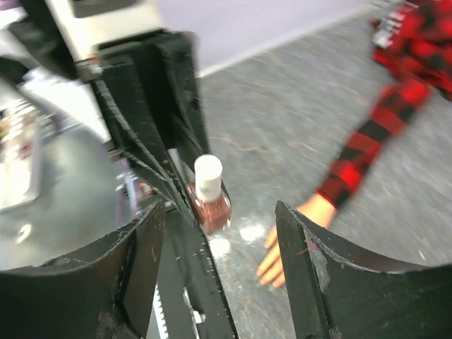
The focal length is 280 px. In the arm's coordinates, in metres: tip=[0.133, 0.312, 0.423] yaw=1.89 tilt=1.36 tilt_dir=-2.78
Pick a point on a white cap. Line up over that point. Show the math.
White cap: pixel (207, 165)
Spot straight below the gripper: (262, 285)
Error right in the picture ~ -0.008 m
Error up in the picture ~ 0.027 m
Picture right, in the arm's axes = (cos(yaw), sin(yaw)) = (cos(1.89), sin(1.89)) = (-0.314, 0.949)
Picture up, in the arm's axes = (-sin(yaw), cos(yaw)) = (-0.949, -0.314)
Move = error right * picture right + error up * picture up = -0.008 * (-0.314, 0.949) + 0.027 * (-0.949, -0.314) = (-0.023, -0.016) m
New position = tip + move = (0.133, 0.312) + (-0.023, -0.016) = (0.110, 0.296) m
Distance to move = sqrt((-0.023)**2 + (-0.016)**2) = 0.028 m
Lined up before moving (within 0.02 m)? 0.028 >= 0.02, so no
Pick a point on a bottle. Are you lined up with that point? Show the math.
Bottle: pixel (210, 201)
Spot straight below the gripper: (262, 285)
Error right in the picture ~ -0.012 m
Error up in the picture ~ 0.015 m
Picture right, in the arm's axes = (cos(yaw), sin(yaw)) = (cos(1.89), sin(1.89)) = (-0.314, 0.949)
Picture up, in the arm's axes = (-sin(yaw), cos(yaw)) = (-0.949, -0.314)
Move = error right * picture right + error up * picture up = -0.012 * (-0.314, 0.949) + 0.015 * (-0.949, -0.314) = (-0.010, -0.016) m
New position = tip + move = (0.133, 0.312) + (-0.010, -0.016) = (0.123, 0.296) m
Distance to move = sqrt((-0.010)**2 + (-0.016)**2) = 0.019 m
Lined up (within 0.02 m)? 0.019 < 0.02, so yes
